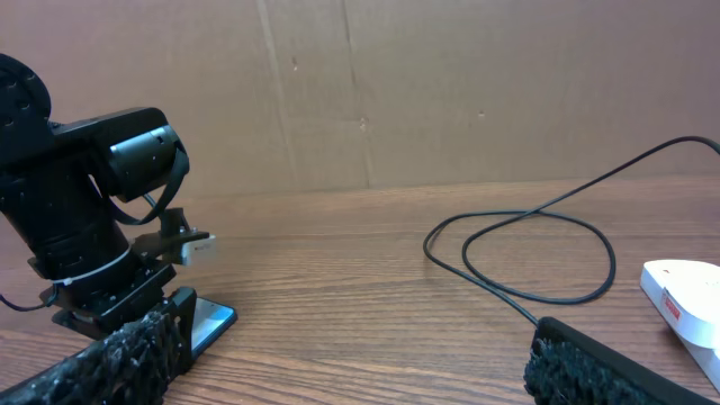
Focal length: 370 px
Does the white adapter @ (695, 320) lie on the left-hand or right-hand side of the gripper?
right
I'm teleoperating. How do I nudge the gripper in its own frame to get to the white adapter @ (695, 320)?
23.0 cm right; 10.5 cm down; 12.1 cm forward
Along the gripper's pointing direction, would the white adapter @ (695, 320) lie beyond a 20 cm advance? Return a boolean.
false
